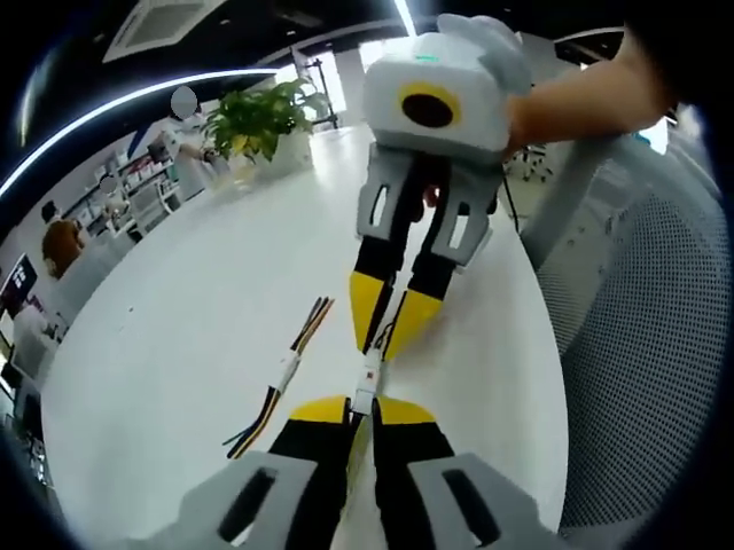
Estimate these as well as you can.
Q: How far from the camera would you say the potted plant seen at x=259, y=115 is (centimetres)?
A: 49.6 centimetres
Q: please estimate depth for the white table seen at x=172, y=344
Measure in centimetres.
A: 21.4 centimetres
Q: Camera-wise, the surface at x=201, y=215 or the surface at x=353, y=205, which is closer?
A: The surface at x=353, y=205
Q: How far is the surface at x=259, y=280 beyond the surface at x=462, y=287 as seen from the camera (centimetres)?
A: 6.3 centimetres
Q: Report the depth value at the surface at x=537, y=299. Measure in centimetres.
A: 17.6 centimetres
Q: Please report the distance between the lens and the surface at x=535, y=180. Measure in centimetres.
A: 235.6 centimetres
